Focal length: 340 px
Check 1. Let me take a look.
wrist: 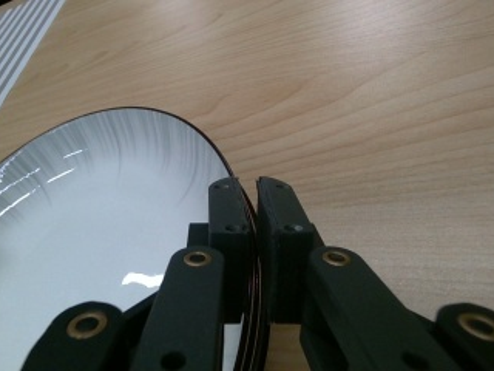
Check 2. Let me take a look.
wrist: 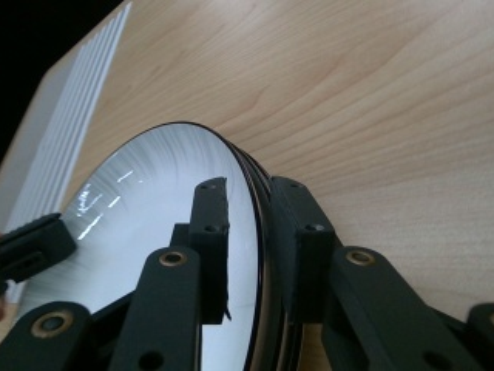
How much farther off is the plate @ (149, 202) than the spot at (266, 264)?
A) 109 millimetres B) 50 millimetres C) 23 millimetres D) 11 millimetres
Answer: A
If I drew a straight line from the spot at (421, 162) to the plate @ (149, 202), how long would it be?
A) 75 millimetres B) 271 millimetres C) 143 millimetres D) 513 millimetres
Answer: C
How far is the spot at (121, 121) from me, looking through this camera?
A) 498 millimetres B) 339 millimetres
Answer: B
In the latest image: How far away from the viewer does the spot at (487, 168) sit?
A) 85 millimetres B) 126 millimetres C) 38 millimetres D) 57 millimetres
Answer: B
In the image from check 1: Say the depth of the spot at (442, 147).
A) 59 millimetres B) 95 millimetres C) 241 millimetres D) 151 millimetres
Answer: D
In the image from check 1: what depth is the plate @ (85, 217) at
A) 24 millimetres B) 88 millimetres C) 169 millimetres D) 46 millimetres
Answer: C
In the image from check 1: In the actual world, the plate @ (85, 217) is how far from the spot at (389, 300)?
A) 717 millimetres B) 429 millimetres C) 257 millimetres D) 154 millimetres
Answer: D
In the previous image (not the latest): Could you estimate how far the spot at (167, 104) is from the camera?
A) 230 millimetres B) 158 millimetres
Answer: A
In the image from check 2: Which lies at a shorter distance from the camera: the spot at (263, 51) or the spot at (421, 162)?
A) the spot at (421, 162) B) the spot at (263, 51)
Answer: A
